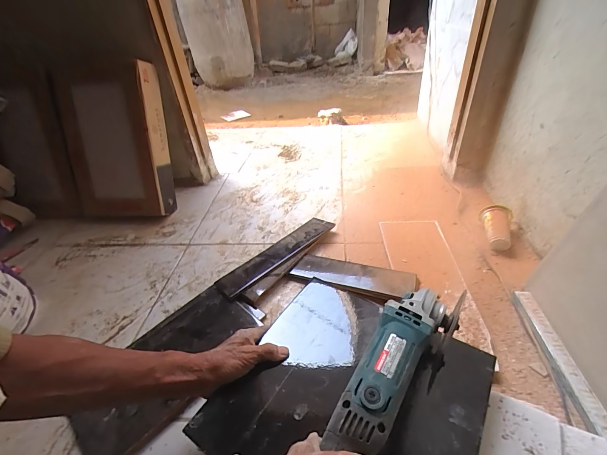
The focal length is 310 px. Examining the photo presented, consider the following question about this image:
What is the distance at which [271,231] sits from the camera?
0.819m

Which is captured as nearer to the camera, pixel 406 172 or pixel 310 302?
pixel 310 302

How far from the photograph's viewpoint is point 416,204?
85.5 centimetres

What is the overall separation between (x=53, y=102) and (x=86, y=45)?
0.616ft

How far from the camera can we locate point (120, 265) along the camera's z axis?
0.737m

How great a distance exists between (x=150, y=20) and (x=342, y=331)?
85.9 cm

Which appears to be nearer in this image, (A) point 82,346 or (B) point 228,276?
(A) point 82,346

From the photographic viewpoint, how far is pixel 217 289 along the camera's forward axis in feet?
2.094

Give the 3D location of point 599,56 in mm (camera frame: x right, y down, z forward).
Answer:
(506, -291, 521)

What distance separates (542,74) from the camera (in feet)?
2.133

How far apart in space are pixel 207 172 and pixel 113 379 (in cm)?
80.9

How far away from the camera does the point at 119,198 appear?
868 millimetres

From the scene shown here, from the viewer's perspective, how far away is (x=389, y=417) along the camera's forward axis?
1.029 feet

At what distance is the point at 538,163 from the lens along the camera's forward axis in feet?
2.184

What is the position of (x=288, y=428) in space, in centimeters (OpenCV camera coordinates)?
(-1.7, 24.0, 36.4)

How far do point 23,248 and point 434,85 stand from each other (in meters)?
1.517

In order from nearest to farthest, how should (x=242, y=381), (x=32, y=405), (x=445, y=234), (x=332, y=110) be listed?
(x=32, y=405)
(x=242, y=381)
(x=445, y=234)
(x=332, y=110)

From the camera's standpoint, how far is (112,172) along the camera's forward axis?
0.866 meters

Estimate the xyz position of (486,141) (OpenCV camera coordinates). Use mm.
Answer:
(522, -246, 872)

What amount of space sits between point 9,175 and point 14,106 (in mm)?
198

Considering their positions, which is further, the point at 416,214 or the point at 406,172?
the point at 406,172

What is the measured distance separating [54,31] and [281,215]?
29.40 inches

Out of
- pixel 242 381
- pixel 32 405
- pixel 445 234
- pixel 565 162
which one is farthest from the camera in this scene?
pixel 445 234
